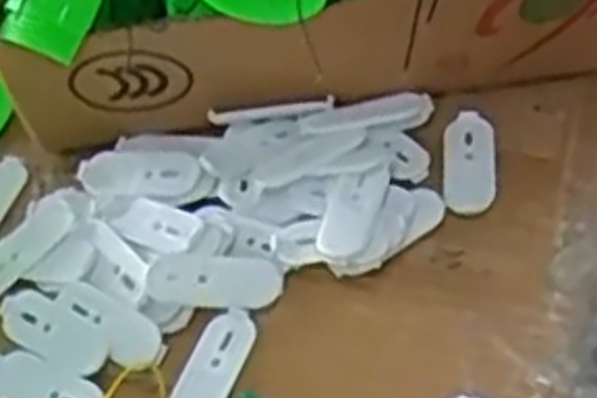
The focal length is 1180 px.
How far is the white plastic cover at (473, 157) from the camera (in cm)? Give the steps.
Endpoints: (470, 109), (469, 217)
Physical span ~ 4.3 cm
Span in pixels = sqrt((470 - 469)**2 + (217 - 109)**2) = 108 px
Depth = focal length * physical span / span in pixels = 1180 * 4.3 / 108 = 47.0 cm
